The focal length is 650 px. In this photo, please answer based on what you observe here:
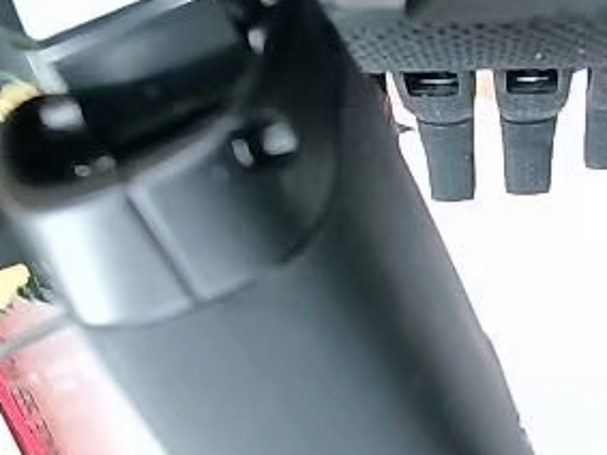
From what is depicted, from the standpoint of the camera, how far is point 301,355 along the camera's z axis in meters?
0.059

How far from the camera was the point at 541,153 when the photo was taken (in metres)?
0.151

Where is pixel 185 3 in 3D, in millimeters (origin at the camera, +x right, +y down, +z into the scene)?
(-9, -18, 55)

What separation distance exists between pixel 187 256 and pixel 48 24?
0.021 m

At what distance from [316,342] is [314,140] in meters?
0.018

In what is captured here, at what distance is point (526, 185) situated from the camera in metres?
0.175

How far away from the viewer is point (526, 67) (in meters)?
0.086

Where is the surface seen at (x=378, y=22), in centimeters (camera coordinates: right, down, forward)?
(0.8, -2.1, 6.7)

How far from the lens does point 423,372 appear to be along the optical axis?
0.211ft

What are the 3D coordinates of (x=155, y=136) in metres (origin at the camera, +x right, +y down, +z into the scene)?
(-0.012, -0.007, 0.057)

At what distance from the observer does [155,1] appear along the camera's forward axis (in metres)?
0.056

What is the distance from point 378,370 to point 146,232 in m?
0.024

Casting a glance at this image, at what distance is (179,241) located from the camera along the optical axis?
0.055 m

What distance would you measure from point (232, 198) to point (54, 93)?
19mm

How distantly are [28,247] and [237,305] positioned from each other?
0.017m

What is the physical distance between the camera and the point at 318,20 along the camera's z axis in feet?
0.201

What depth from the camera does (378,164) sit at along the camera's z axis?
63mm
